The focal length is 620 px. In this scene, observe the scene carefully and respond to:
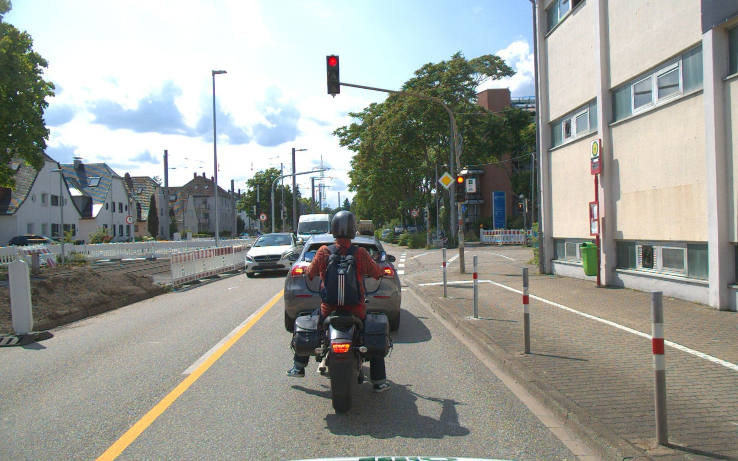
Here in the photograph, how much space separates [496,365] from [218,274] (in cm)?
1718

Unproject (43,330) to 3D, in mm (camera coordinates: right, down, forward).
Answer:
(-5641, 1689, 10554)

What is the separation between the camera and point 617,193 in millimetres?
13885

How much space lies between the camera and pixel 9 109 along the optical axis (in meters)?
25.5

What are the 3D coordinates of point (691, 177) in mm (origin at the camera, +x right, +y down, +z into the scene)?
(5526, -817, 10834)

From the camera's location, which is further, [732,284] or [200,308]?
[200,308]

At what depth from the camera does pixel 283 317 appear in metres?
11.0

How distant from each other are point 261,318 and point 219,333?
130 centimetres

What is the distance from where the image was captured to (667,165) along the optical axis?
1163 cm

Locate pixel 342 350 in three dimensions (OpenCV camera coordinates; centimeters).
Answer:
(-26, 94, 493)

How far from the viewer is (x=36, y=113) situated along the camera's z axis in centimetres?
2600

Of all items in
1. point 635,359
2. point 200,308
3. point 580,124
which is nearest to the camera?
point 635,359

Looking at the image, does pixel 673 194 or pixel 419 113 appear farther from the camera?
pixel 419 113

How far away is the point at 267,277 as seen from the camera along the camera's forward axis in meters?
21.1

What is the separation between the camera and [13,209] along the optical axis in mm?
54724

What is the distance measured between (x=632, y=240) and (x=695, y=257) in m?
2.47

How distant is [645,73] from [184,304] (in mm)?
10848

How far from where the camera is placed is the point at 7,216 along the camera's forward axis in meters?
54.0

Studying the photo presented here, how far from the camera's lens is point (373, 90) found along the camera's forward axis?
1965 cm

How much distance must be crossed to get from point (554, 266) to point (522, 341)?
35.7 ft

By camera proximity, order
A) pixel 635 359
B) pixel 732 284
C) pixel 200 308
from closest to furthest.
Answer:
pixel 635 359 < pixel 732 284 < pixel 200 308

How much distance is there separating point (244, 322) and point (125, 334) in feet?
6.05

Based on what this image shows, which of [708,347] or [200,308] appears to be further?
[200,308]
